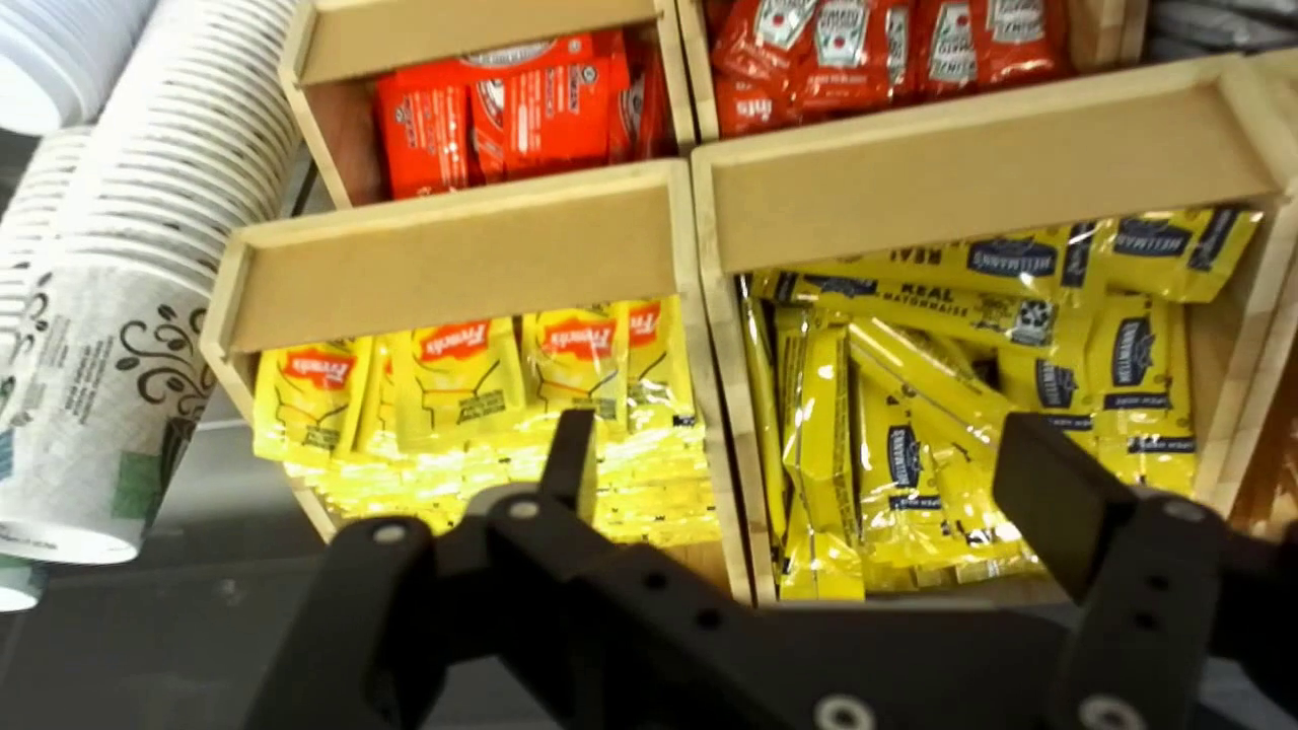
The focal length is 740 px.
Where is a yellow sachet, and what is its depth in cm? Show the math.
Position in the image: (312, 373)
Edge pixels: (305, 466), (316, 344)
Apparent size = sqrt((316 - 305)^2 + (466 - 344)^2) = 122 px
True size: about 4.2 cm
Distance = focal length * true size / apparent size = 740 * 4.2 / 122 = 25.5 cm
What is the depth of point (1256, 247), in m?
0.21
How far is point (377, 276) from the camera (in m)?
0.25
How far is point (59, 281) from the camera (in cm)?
31.9
